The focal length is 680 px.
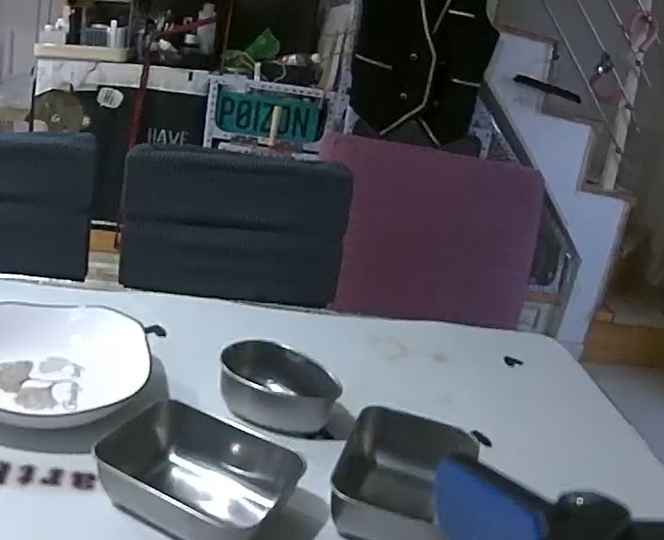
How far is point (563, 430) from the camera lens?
67.3cm

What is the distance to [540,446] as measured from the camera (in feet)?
2.09

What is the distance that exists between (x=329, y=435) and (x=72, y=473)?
22.9cm

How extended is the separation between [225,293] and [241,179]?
19.8 cm

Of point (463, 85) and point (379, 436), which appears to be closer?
point (379, 436)

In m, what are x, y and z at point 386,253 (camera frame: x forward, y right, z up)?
(2.060, 0.164, 0.049)

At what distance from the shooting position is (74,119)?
6.802 feet

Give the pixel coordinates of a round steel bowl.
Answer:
(278,384)

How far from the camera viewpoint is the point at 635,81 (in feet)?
7.06

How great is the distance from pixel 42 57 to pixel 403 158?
3.901 ft

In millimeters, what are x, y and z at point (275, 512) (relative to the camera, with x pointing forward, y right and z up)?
(434, -35, -161)

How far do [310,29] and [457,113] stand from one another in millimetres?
634

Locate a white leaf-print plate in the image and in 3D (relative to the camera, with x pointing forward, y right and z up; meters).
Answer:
(44, 375), at (0.554, -0.250, -0.092)

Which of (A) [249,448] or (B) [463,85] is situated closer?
(A) [249,448]

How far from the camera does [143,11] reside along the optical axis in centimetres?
206.2

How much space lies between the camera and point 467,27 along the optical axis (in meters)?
1.99

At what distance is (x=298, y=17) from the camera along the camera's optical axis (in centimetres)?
230.3

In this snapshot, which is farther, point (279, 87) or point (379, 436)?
point (279, 87)

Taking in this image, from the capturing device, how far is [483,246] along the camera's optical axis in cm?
212.0
